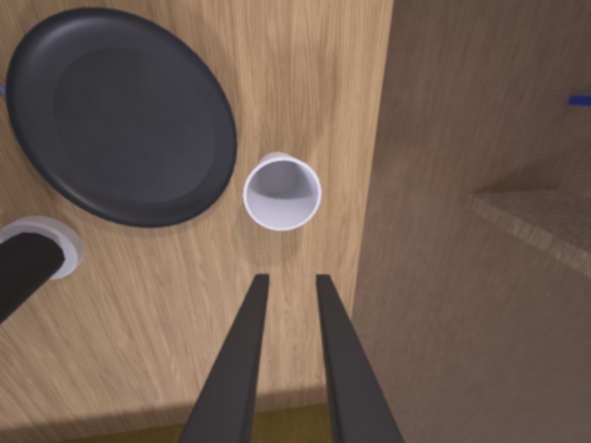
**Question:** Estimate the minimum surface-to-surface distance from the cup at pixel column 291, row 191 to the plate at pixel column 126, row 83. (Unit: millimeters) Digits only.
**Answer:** 23

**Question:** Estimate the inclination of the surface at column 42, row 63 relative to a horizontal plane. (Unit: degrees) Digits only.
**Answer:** 23

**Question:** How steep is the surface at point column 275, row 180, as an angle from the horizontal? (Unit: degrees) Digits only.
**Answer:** 0

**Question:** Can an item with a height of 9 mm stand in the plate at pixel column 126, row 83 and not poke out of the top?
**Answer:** yep

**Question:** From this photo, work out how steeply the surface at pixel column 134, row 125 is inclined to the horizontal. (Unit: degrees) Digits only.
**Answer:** 0

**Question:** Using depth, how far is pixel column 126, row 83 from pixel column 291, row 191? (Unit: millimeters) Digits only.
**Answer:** 221

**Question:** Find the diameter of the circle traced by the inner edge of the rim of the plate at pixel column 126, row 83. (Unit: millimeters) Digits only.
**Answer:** 227

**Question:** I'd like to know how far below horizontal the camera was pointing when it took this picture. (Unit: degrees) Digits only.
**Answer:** 62

